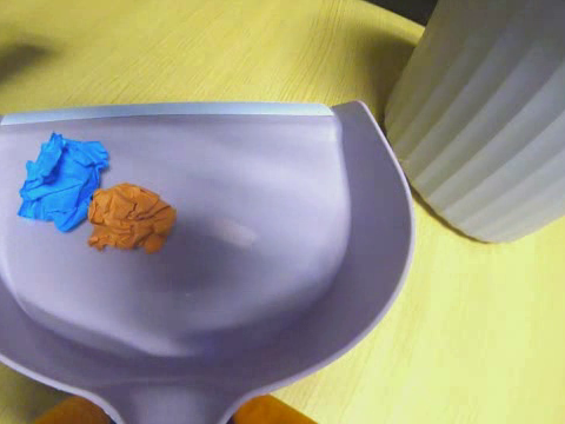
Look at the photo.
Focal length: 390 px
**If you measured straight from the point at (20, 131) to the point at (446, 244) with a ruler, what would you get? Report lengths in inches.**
Roughly 10.2 inches.

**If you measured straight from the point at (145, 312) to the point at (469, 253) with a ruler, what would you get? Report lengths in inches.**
Roughly 8.0 inches.

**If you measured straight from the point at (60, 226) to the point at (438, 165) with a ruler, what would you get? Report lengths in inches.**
Roughly 8.1 inches.

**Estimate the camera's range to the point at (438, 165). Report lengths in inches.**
Roughly 8.2 inches.

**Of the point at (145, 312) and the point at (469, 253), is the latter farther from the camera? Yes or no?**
Yes.

